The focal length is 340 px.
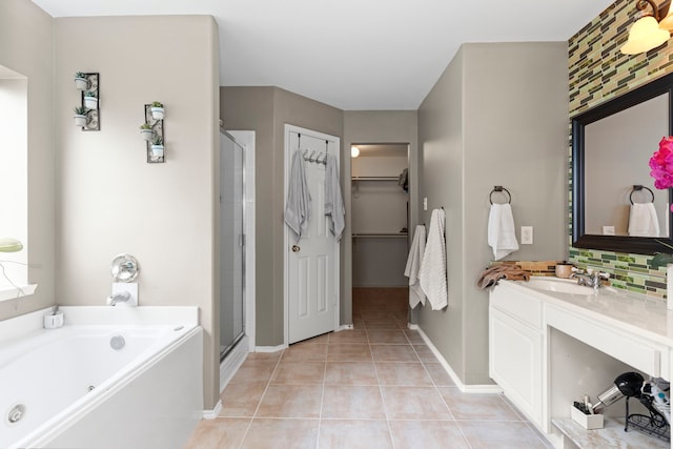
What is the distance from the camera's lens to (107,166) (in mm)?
2027

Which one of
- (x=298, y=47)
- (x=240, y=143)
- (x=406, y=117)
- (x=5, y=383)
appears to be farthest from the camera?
(x=406, y=117)

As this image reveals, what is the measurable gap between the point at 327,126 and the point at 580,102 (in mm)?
2212

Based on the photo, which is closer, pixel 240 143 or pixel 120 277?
pixel 120 277

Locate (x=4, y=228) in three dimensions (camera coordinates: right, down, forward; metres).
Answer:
(-1.79, 0.02, 1.83)

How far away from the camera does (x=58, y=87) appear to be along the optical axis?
2031 millimetres

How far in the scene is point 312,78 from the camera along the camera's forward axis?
296cm

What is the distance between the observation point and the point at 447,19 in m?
2.10

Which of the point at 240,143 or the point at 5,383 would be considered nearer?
the point at 5,383

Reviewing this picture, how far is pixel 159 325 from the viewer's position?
79.0 inches

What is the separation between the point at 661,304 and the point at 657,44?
1.21 m

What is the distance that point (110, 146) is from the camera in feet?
6.66

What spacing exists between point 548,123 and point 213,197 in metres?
2.27

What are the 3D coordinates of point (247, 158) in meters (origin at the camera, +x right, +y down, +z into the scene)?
(-0.83, -0.62, 3.16)

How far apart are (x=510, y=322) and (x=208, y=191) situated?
1978 millimetres

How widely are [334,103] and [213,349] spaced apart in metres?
2.65

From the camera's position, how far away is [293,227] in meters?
3.18

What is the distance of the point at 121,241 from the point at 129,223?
0.12m

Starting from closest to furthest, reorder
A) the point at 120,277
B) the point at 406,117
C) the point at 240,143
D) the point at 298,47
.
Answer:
the point at 120,277
the point at 298,47
the point at 240,143
the point at 406,117

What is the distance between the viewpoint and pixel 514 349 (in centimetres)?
199

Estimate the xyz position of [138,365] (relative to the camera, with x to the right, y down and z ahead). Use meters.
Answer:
(-0.84, 0.60, 1.44)

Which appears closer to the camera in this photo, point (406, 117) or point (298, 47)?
point (298, 47)

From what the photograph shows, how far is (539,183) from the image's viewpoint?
232 centimetres
